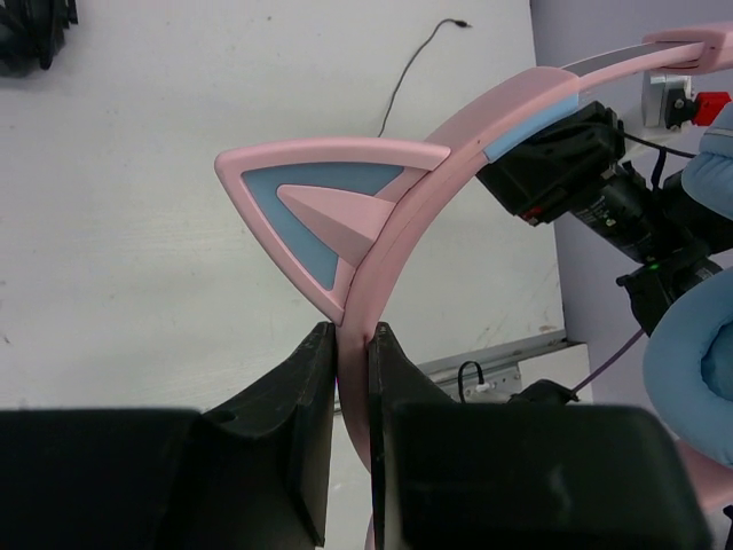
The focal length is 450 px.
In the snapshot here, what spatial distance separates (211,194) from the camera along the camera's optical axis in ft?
1.743

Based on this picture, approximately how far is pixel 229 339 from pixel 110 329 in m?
0.126

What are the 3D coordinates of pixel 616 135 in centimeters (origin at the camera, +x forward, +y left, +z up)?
(34.1, -19.0, 11.1)

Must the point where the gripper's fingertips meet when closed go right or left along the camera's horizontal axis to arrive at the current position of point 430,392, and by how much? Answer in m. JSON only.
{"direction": "right", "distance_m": 0.017}

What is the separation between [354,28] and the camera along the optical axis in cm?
64.6

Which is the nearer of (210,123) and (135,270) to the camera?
(135,270)

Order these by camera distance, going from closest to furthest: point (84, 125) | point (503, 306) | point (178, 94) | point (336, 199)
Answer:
point (336, 199) < point (84, 125) < point (178, 94) < point (503, 306)

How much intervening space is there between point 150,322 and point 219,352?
3.28 inches

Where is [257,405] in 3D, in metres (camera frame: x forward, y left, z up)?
(0.079, 0.020, -0.022)

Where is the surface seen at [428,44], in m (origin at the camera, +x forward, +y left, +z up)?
(0.717, -0.096, 0.382)

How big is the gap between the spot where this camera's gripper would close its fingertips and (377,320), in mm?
28

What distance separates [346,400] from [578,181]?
0.314 m

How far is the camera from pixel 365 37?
25.82 inches

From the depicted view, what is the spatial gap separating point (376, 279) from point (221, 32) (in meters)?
0.561

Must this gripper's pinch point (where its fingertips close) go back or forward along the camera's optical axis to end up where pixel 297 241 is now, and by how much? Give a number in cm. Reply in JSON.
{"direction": "back", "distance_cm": 4.0}

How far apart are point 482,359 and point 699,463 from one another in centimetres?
58.2

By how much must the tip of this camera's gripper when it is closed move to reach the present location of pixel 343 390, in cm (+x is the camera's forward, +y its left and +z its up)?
(-2.2, 0.2, -1.5)

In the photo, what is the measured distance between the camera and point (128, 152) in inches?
19.20

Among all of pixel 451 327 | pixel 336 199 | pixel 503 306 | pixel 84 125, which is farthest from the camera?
pixel 503 306

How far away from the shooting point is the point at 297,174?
0.102 m

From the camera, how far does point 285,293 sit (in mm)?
573

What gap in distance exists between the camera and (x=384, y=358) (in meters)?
0.106

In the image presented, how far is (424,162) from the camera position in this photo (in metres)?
0.099

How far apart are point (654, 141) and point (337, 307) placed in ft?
1.102

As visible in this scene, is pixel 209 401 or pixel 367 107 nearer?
pixel 209 401

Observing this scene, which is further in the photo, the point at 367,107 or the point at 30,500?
the point at 367,107

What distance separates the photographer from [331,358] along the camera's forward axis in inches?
4.73
